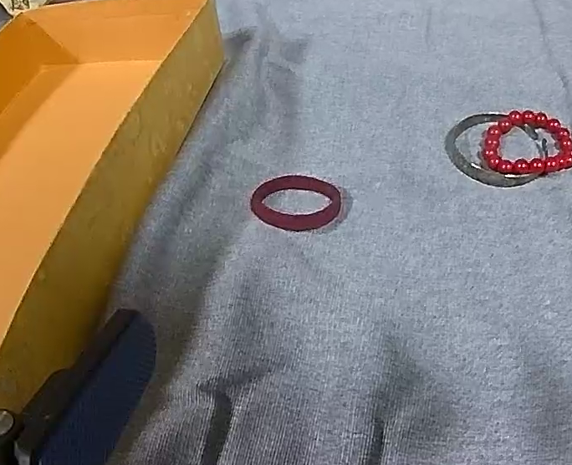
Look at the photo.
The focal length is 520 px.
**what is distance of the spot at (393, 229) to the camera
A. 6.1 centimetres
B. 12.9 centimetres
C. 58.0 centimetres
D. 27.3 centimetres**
D.

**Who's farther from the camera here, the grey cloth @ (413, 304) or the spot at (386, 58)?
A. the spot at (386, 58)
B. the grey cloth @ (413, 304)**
A.

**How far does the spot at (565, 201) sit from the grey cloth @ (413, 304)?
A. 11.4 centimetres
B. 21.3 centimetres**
A.

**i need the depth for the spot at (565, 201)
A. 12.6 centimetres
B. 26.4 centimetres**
B.

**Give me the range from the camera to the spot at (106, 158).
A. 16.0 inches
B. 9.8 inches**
B.

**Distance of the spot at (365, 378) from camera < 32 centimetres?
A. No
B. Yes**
B.

